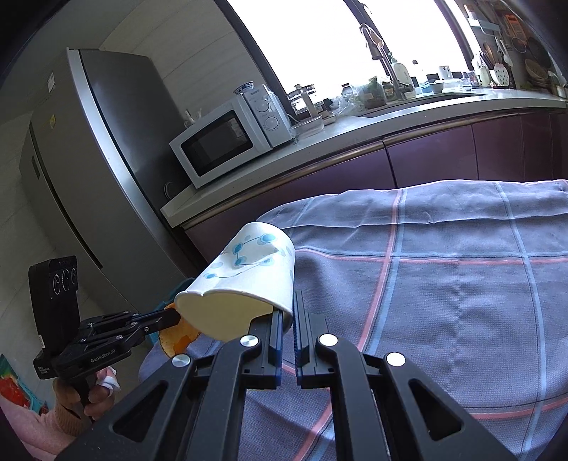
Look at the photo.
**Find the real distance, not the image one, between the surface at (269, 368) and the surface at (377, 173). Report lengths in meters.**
Somewhere around 0.610 m.

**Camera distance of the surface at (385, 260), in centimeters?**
The camera is 22.4 cm from the surface at (385, 260).

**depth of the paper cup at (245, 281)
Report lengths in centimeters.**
Depth: 11.8 cm.

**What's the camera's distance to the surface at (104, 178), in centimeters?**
Estimated at 52.5 cm.

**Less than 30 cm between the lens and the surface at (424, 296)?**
yes

